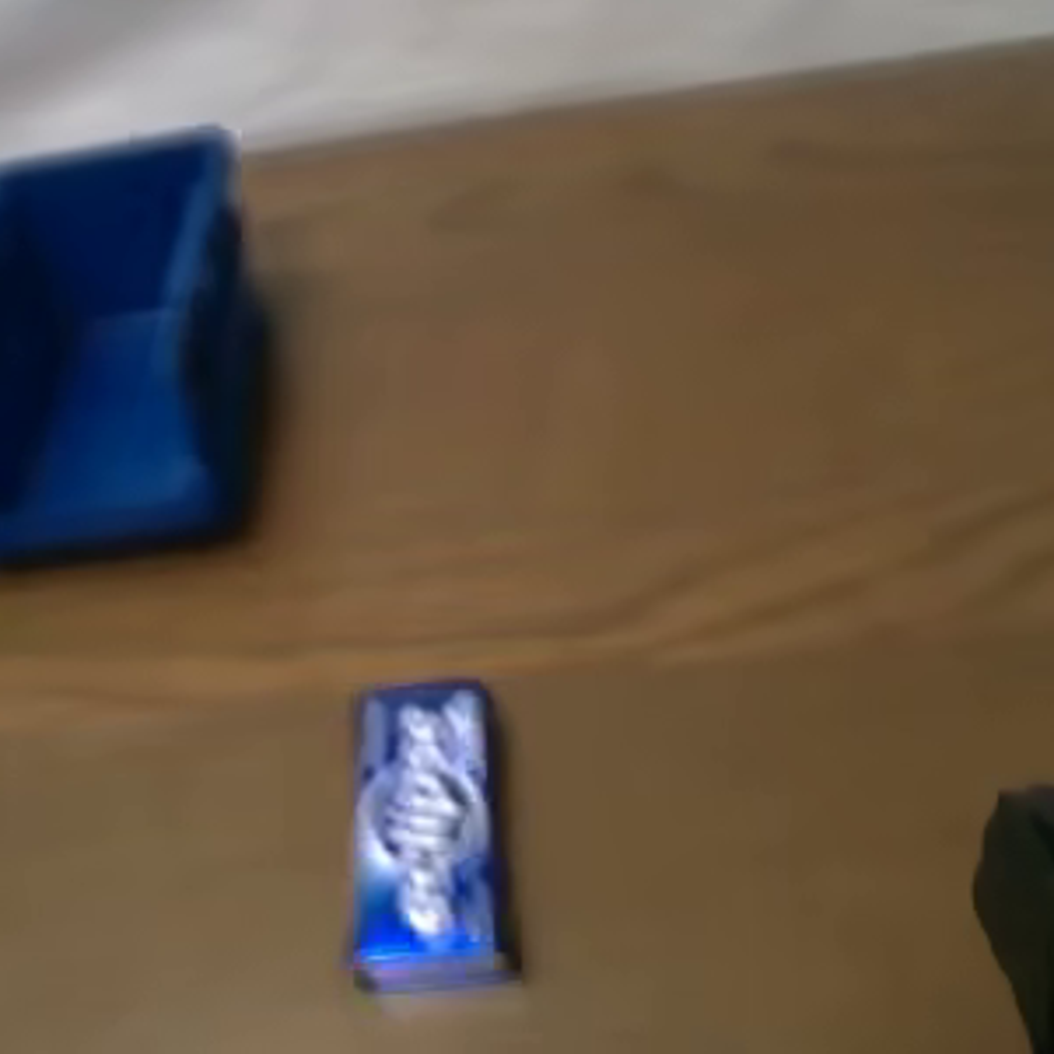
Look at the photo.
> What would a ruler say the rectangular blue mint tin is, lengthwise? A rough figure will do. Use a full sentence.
The longest side of the rectangular blue mint tin is approximately 3 in.
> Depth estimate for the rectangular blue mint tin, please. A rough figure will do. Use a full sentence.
Relative to the camera, the rectangular blue mint tin sits at a depth of 11 in.
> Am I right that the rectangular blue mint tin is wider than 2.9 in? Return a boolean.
false
